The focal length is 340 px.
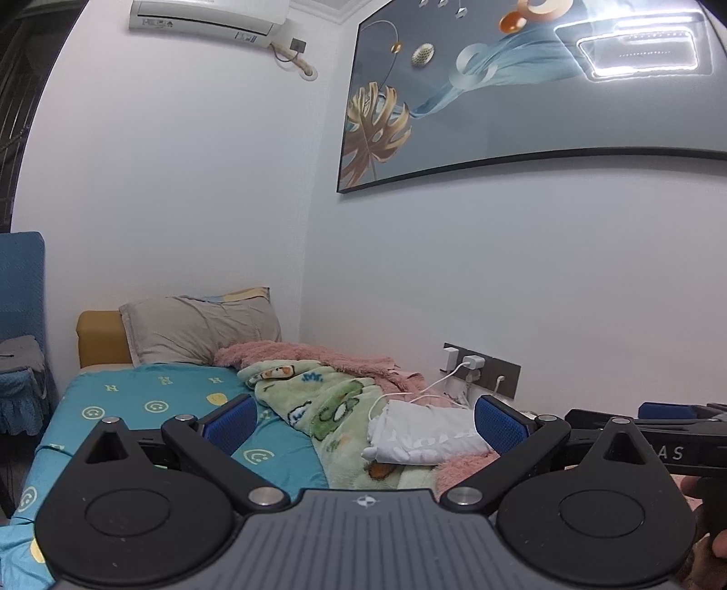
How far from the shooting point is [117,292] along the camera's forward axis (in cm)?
119.1

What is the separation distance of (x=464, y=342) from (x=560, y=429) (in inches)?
33.92

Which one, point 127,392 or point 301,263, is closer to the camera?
point 127,392

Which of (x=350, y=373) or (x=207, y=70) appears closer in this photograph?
(x=350, y=373)

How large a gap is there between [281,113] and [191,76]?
1.774ft

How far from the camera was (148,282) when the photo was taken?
1.28 m

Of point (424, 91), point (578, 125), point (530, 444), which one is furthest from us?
point (424, 91)

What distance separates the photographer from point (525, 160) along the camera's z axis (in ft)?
2.42

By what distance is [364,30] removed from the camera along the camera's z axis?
48.95 inches

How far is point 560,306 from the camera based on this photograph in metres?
0.69

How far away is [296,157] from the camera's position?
1.60 m

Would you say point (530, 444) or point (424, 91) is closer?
point (530, 444)

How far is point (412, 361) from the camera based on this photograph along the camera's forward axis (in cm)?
109.2

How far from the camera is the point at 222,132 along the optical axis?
53.39 inches

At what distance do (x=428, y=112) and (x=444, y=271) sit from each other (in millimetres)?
543

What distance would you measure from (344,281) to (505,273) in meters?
0.76

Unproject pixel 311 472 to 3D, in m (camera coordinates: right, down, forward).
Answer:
(-0.125, 0.352, 0.693)

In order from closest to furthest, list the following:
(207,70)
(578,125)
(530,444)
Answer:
(530,444)
(578,125)
(207,70)

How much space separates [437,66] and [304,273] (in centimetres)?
118.8

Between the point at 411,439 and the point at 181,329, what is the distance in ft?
3.48

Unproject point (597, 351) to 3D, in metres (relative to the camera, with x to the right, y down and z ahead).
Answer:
(0.499, 0.079, 0.609)

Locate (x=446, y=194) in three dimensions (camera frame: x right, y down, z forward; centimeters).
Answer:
(23.8, -36.5, 96.2)

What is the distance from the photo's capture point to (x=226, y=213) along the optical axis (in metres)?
1.45
